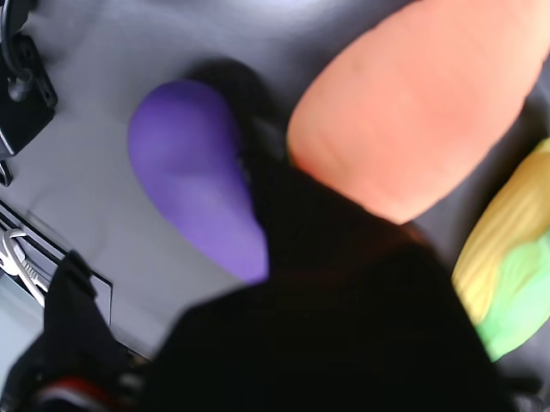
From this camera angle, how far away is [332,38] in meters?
0.112

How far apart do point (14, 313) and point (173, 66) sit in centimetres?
53.2

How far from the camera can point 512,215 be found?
0.098m

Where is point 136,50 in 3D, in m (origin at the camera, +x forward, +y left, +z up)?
(0.138, 0.055, 0.068)

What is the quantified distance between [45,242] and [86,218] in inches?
4.14

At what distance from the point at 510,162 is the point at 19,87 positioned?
226 mm

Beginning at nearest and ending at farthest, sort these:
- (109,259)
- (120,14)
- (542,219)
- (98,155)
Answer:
1. (542,219)
2. (120,14)
3. (98,155)
4. (109,259)

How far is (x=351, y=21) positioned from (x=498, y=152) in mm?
71

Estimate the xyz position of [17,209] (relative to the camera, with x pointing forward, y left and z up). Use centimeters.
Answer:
(29.5, 24.5, -0.1)

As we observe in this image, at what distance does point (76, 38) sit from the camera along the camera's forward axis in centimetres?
14.0

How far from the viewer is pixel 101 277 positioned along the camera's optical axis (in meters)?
0.320

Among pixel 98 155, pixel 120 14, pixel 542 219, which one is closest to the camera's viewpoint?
pixel 542 219

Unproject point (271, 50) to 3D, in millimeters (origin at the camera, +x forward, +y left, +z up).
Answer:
(122, -2, 56)

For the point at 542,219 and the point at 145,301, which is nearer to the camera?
the point at 542,219

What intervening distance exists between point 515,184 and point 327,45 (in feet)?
0.262

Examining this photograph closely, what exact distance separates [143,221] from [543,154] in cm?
21.8

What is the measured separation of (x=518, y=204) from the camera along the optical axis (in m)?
0.096

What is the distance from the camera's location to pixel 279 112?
0.461 feet

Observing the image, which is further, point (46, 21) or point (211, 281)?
point (211, 281)

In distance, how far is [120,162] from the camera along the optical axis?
0.633 ft

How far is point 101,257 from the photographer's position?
28.8 centimetres

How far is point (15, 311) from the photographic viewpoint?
45.5 cm

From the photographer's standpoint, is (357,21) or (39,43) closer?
(357,21)
